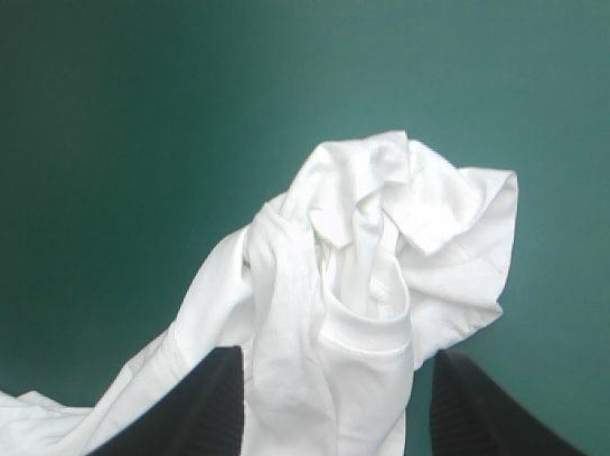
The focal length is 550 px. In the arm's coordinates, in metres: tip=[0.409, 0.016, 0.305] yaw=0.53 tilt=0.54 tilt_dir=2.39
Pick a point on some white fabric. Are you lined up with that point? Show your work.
White fabric: pixel (373, 265)
Spot straight below the gripper: (389, 352)
Offset right in the picture ≈ -0.010 m
Offset up in the picture ≈ 0.050 m
Picture right, in the arm's axes = (cos(yaw), sin(yaw)) = (cos(0.53), sin(0.53)) = (0.863, 0.506)
Picture up, in the arm's axes = (-sin(yaw), cos(yaw)) = (-0.506, 0.863)
Move = offset right × picture right + offset up × picture up = -0.010 × (0.863, 0.506) + 0.050 × (-0.506, 0.863) = (-0.034, 0.038) m
New position = tip + move = (0.409, 0.016) + (-0.034, 0.038) = (0.375, 0.054) m
Length of the move = √((-0.034)² + 0.038²) = 0.051 m
Lined up (within 0.02 m)? 0.051 ≥ 0.02, so no
